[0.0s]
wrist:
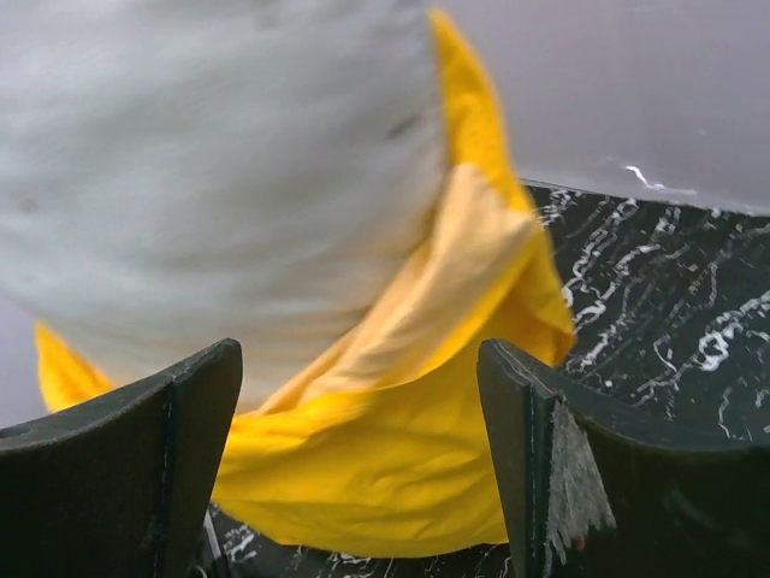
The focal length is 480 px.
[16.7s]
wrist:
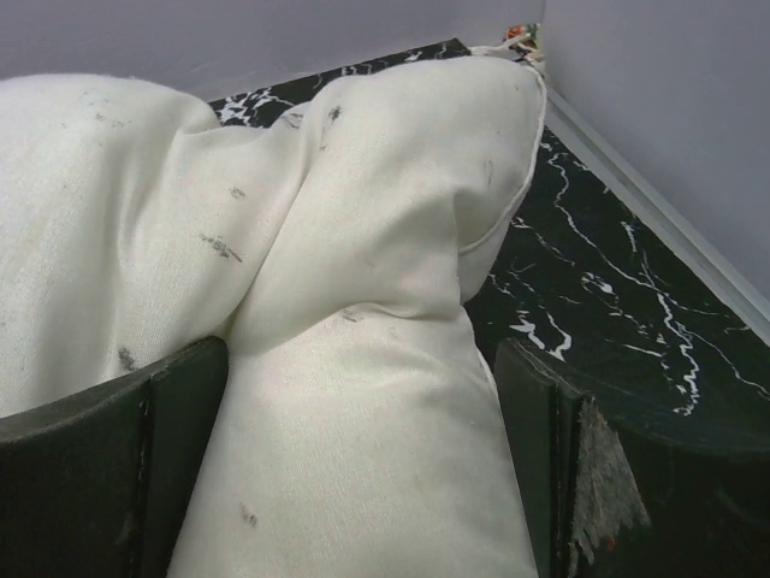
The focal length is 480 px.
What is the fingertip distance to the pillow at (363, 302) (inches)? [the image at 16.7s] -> The gap is 0.8 inches.
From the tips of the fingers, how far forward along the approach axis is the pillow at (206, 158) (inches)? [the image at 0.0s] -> Approximately 3.4 inches.
